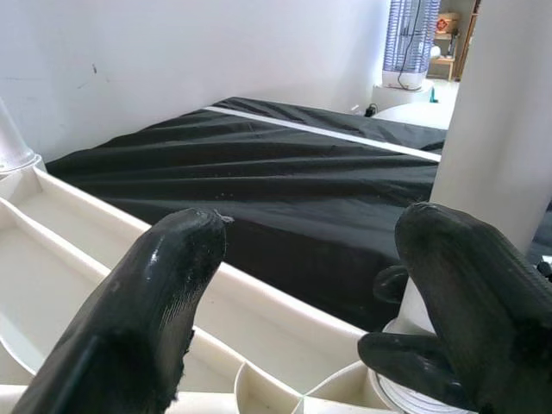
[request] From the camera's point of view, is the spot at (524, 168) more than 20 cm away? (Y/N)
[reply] N
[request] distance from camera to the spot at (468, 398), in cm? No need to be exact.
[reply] Maybe 7 cm.
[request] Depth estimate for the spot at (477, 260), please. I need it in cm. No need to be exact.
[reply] Around 7 cm.
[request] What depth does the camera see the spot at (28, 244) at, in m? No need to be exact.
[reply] The camera is 0.32 m from the spot at (28, 244).
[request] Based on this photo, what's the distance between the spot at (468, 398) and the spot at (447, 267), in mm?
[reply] Just about 26 mm.
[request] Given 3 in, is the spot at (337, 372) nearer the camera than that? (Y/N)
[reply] N
